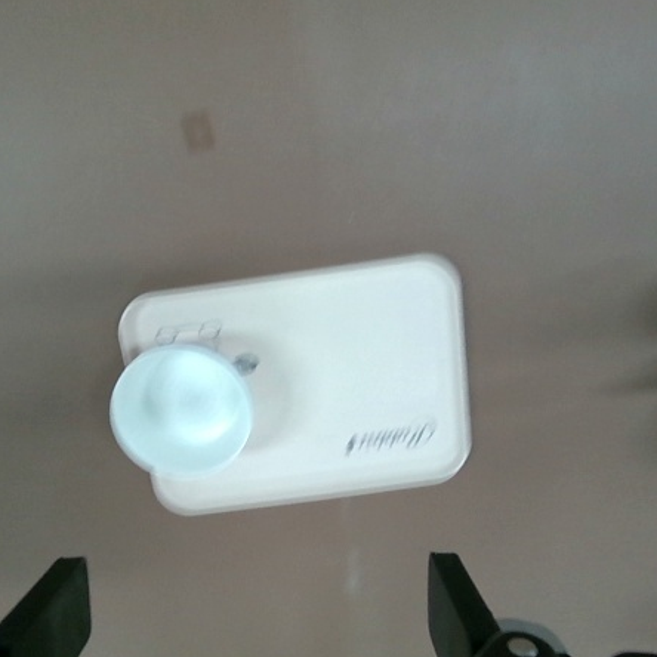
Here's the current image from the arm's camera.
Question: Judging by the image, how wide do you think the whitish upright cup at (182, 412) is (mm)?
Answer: 120 mm.

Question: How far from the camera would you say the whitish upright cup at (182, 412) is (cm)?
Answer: 53.1 cm.

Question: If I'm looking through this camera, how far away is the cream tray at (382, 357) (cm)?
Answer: 53.4 cm.

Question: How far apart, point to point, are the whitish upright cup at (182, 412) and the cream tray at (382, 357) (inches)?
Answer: 7.6 in.

